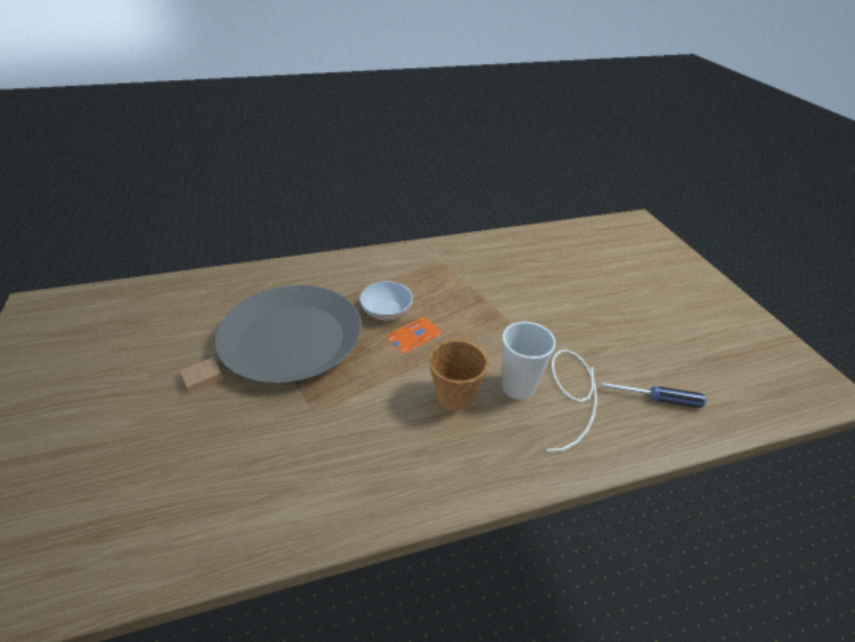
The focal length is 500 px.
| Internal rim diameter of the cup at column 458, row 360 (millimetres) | 78 mm |
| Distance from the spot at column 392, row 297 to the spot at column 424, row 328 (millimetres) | 99 mm |
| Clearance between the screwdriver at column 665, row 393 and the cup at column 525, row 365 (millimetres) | 99 mm |
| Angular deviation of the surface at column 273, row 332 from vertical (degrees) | 90 deg |
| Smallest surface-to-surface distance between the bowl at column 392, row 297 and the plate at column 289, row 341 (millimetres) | 13 mm |
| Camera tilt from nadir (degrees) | 48 deg |
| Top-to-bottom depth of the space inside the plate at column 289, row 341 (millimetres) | 24 mm |
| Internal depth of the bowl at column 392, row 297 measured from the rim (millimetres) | 28 mm |
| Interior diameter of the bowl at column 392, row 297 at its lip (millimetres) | 90 mm |
